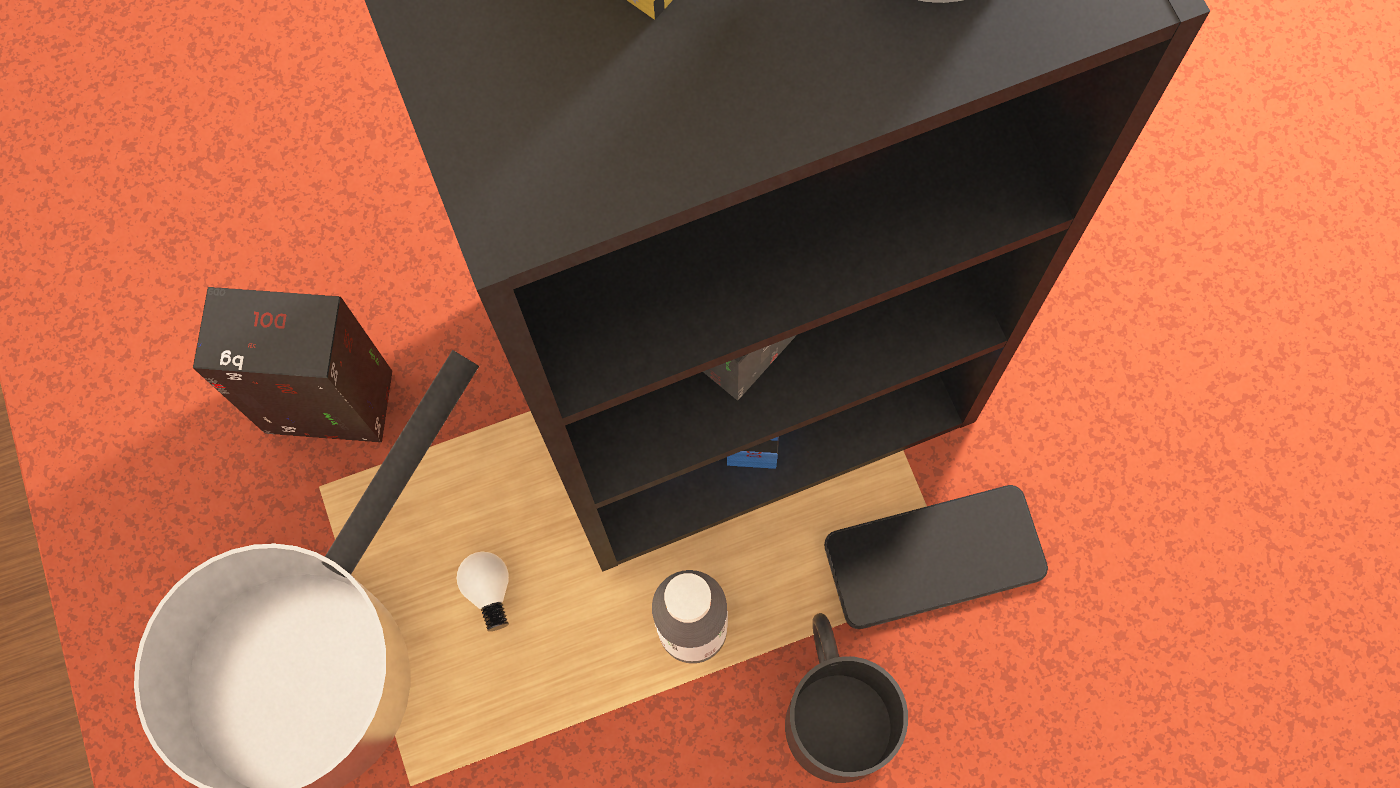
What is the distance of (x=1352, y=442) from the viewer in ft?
3.823

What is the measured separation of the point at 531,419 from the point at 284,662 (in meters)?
0.254

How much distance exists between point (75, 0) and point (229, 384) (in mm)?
451

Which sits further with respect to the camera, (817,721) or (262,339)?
(817,721)

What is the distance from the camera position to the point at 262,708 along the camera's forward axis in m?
1.117

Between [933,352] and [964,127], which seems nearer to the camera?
[964,127]

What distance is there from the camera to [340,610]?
1137 millimetres

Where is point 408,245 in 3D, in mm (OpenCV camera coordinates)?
(-232, -118, 1225)

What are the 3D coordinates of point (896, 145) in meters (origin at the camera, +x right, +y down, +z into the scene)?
(0.102, -0.129, 0.801)

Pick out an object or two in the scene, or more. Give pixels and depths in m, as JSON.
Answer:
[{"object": "pot", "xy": [287, 646], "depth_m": 1.130}, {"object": "mug", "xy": [844, 714], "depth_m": 1.110}]

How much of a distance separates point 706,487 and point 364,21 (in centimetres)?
49.3

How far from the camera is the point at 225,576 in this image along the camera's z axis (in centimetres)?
109.2

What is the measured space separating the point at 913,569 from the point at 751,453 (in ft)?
0.489

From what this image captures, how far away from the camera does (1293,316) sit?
1.195 m

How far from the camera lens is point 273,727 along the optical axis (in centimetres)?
111.3

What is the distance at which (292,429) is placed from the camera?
3.812 feet

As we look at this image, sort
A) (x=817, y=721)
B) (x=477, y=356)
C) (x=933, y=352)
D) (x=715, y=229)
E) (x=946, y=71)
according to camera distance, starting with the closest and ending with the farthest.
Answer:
(x=946, y=71) → (x=715, y=229) → (x=933, y=352) → (x=817, y=721) → (x=477, y=356)

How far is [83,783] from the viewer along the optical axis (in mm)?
1727
